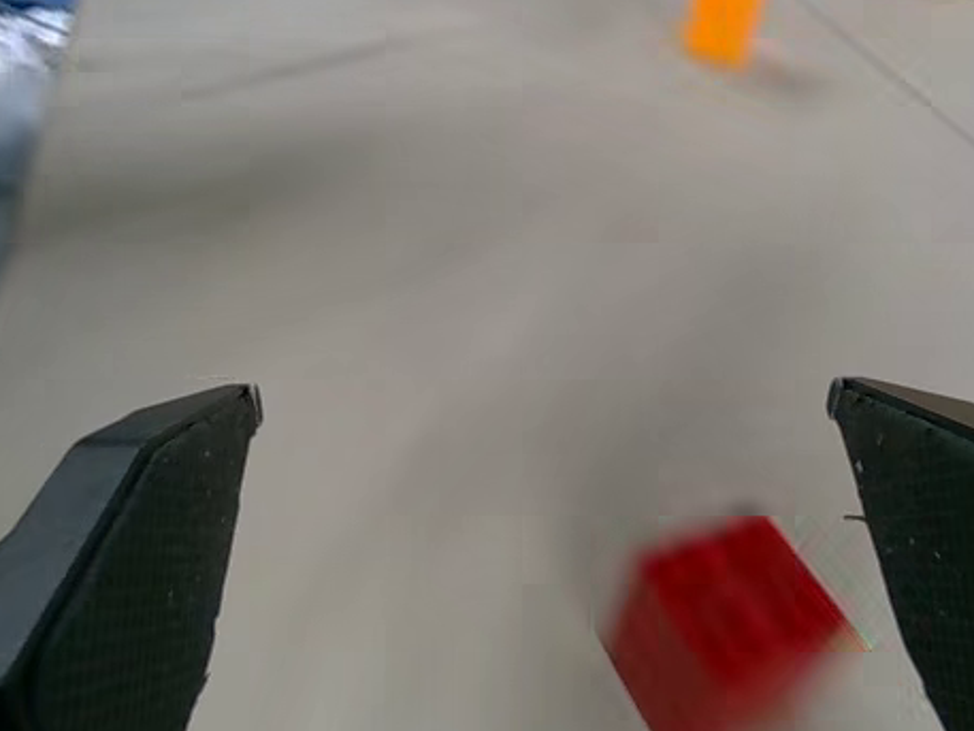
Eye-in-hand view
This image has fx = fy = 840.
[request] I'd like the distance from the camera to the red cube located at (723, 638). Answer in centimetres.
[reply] About 15.4cm.
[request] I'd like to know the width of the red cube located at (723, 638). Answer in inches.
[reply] About 1.8in.
